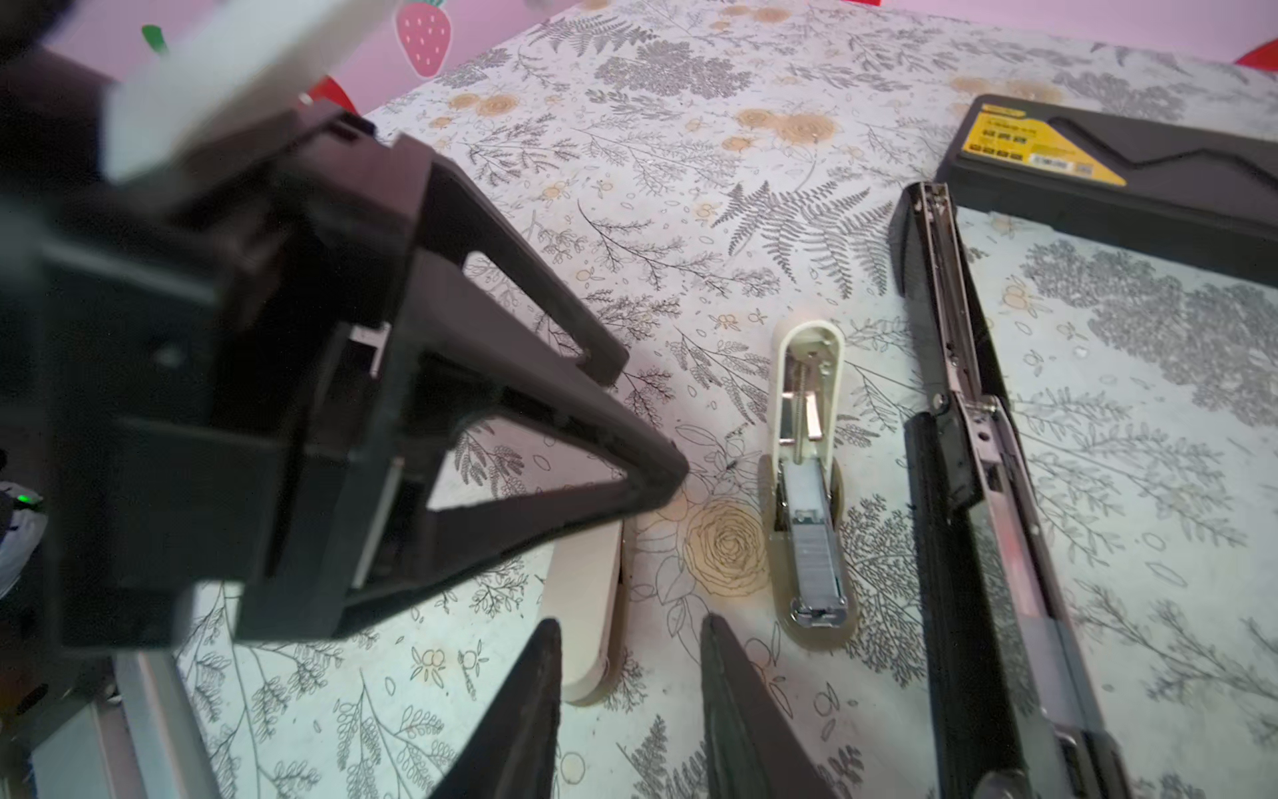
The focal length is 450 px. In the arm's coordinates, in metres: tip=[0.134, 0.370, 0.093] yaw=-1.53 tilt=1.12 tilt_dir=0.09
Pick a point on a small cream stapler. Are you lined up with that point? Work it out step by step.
Small cream stapler: pixel (809, 485)
Where the gripper would land if lowered vertically: (653, 689)
Error right in the picture ≈ 0.065 m
Error up in the picture ≈ 0.060 m
Picture right, in the arm's axes = (cos(yaw), sin(yaw)) = (cos(-1.53), sin(-1.53)) = (0.041, -0.999)
Picture up, in the arm's axes = (-sin(yaw), cos(yaw)) = (0.999, 0.041)
Move = error right × picture right + error up × picture up = 0.065 × (0.041, -0.999) + 0.060 × (0.999, 0.041) = (0.063, -0.062) m
Goal = tip + move = (0.134, 0.370) + (0.063, -0.062) = (0.197, 0.308) m
Distance to move = √(0.063² + (-0.062)²) = 0.088 m
Lined up (within 0.02 m)? 0.088 ≥ 0.02, so no
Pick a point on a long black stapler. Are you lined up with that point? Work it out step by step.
Long black stapler: pixel (969, 450)
Where the gripper would land if lowered vertically: (653, 689)
Error right in the picture ≈ 0.122 m
Error up in the picture ≈ 0.065 m
Picture right, in the arm's axes = (cos(yaw), sin(yaw)) = (cos(-1.53), sin(-1.53)) = (0.041, -0.999)
Picture up, in the arm's axes = (-sin(yaw), cos(yaw)) = (0.999, 0.041)
Move = error right × picture right + error up × picture up = 0.122 × (0.041, -0.999) + 0.065 × (0.999, 0.041) = (0.070, -0.119) m
Goal = tip + move = (0.134, 0.370) + (0.070, -0.119) = (0.204, 0.251) m
Distance to move = √(0.070² + (-0.119)²) = 0.138 m
Lined up (within 0.02 m)? 0.138 ≥ 0.02, so no
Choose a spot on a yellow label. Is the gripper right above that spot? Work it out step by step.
Yellow label: pixel (1107, 174)
Where the gripper would land if lowered vertically: (653, 689)
Error right in the picture ≈ 0.261 m
Error up in the picture ≈ 0.217 m
Picture right, in the arm's axes = (cos(yaw), sin(yaw)) = (cos(-1.53), sin(-1.53)) = (0.041, -0.999)
Picture up, in the arm's axes = (-sin(yaw), cos(yaw)) = (0.999, 0.041)
Move = error right × picture right + error up × picture up = 0.261 × (0.041, -0.999) + 0.217 × (0.999, 0.041) = (0.227, -0.252) m
Goal = tip + move = (0.134, 0.370) + (0.227, -0.252) = (0.361, 0.118) m
Distance to move = √(0.227² + (-0.252)²) = 0.339 m
Lined up (within 0.02 m)? 0.339 ≥ 0.02, so no
